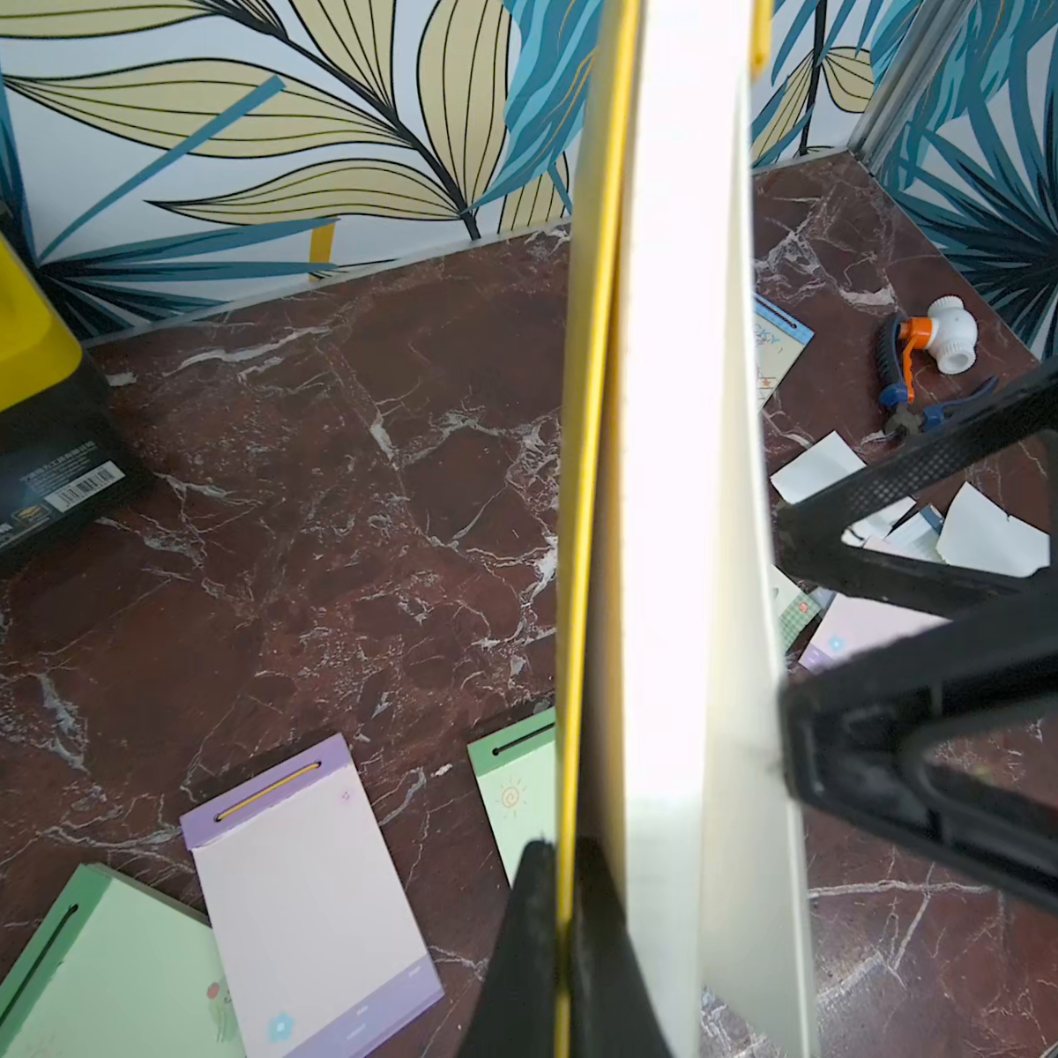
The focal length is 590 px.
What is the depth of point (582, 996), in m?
0.065
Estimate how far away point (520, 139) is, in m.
0.546
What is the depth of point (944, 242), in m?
0.733
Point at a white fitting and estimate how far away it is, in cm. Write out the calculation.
Position in the image: (957, 324)
Opposite edges: (951, 295), (953, 374)
Span in the image = √((953 − 951)² + (374 − 295)²) = 79 px
True span ≈ 7.7 cm
Depth = focal length × true span / span in the image = 590 × 7.7 / 79 = 57.5 cm
